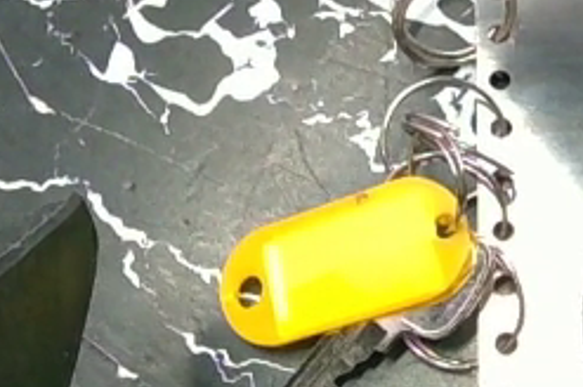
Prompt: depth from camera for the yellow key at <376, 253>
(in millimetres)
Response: roughly 159 mm

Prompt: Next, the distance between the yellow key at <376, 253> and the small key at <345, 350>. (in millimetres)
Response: roughly 19 mm

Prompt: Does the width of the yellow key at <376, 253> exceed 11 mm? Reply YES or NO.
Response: YES

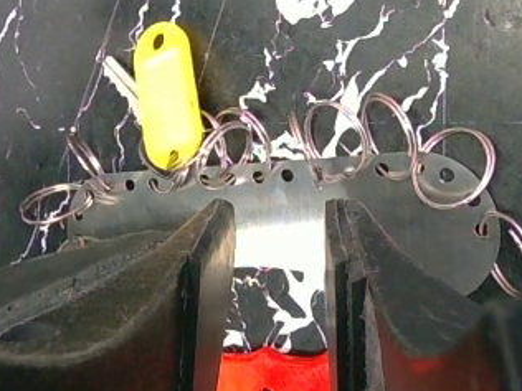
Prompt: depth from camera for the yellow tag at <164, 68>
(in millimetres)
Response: roughly 203 mm

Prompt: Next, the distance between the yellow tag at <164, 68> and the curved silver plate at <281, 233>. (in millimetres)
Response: roughly 63 mm

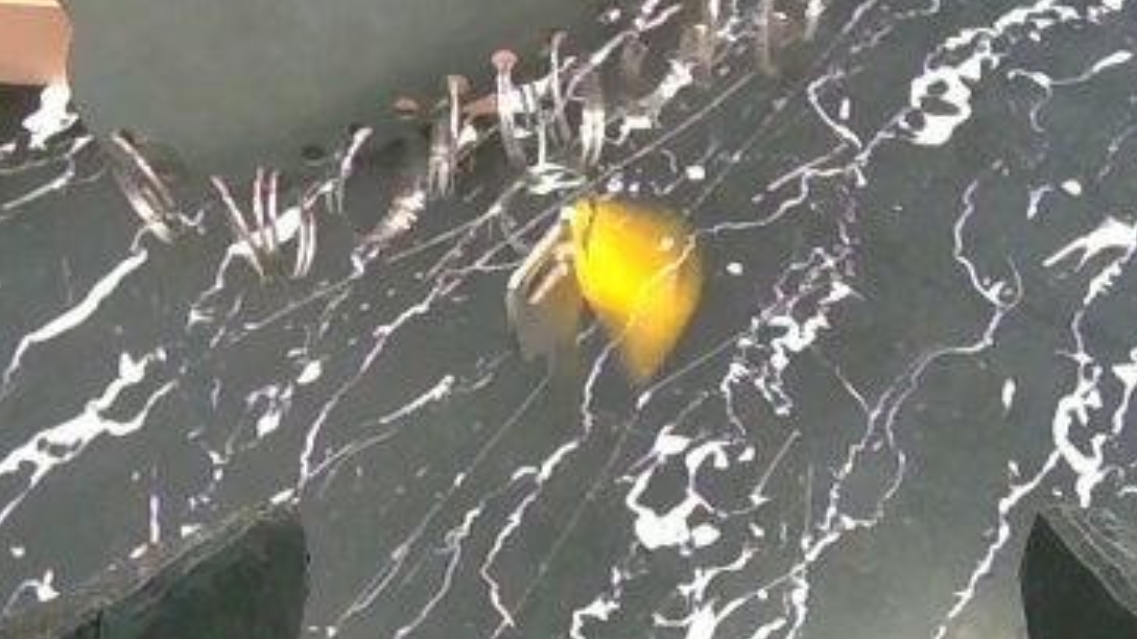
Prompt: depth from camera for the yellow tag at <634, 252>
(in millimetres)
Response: roughly 433 mm

